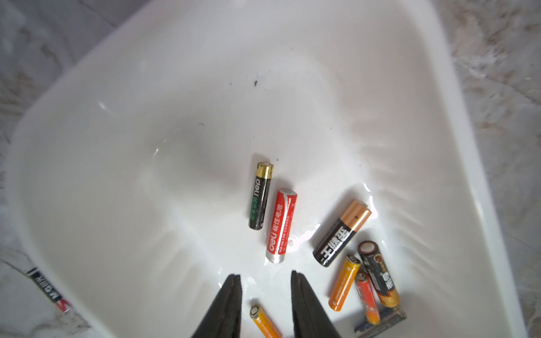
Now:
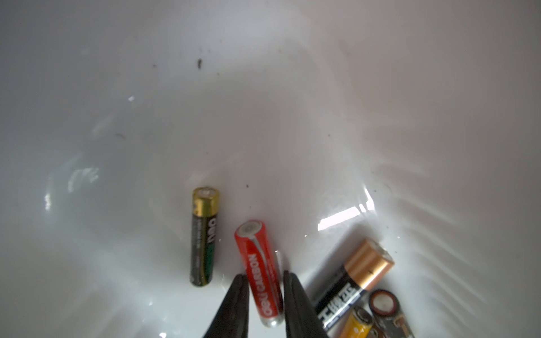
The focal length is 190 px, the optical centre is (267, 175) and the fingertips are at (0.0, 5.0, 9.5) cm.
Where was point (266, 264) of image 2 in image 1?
[286, 213]
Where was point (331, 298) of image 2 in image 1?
[330, 239]
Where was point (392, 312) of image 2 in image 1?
[373, 252]
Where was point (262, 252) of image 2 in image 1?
[286, 205]
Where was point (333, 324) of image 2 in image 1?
[332, 257]
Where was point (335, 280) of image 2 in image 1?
[334, 227]
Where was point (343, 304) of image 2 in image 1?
[338, 242]
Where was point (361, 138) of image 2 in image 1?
[350, 131]
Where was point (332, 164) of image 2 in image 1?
[332, 147]
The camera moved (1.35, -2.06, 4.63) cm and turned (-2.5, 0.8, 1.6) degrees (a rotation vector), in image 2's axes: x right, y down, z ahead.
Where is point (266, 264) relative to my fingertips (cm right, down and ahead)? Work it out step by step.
Same point in image 1: (286, 213)
Lens distortion: small
With the camera's turn undone = (286, 213) rotated by (2.5, -0.8, -1.6) degrees = (284, 204)
Disparity in y = 204 - 264 = -60 px
Pixels from centre = 204 - 175 = 29 px
Depth = (focal length * move down - pixels from centre * move ahead) / disparity = (190 * (-2.06) - 29 * 4.63) / (-60) = (-391.4 - 134.27) / (-60) = -525.67 / (-60) = 8.8 cm
Right of the camera ≈ 0.0 cm
Down from the camera ≈ 3.8 cm
Offset = (right, down, depth) - fingertips = (0.0, 3.8, 8.8) - (0.0, 5.0, 9.5) = (0.0, -1.2, -0.7) cm
Between the fingers? maybe
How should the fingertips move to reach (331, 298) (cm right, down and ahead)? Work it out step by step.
Same point in image 1: (330, 239)
Lens distortion: small
With the camera's turn undone = (330, 239) rotated by (2.5, -0.8, -1.6) degrees = (328, 228)
Disparity in y = 228 - 298 = -70 px
Pixels from centre = 228 - 175 = 53 px
Depth = (focal length * move down - pixels from centre * move ahead) / disparity = (190 * (-2.06) - 53 * 4.63) / (-70) = (-391.4 - 245.39) / (-70) = -636.79 / (-70) = 9.1 cm
Right of the camera ≈ 3.1 cm
Down from the camera ≈ 5.5 cm
Offset = (right, down, depth) - fingertips = (3.1, 5.5, 9.1) - (0.0, 5.0, 9.5) = (3.1, 0.5, -0.4) cm
Between the fingers? maybe
